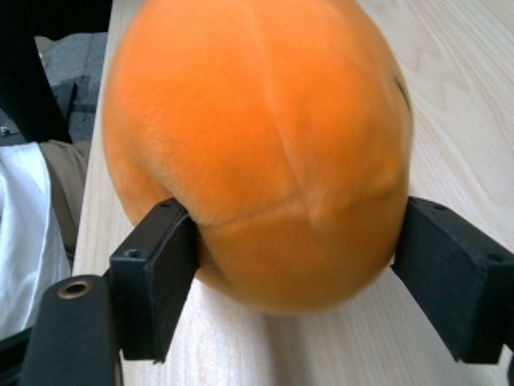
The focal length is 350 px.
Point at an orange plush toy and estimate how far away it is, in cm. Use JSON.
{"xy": [257, 124], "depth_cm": 7.7}
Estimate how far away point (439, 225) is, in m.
0.081
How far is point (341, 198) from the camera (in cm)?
8.0
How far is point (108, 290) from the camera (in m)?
0.065
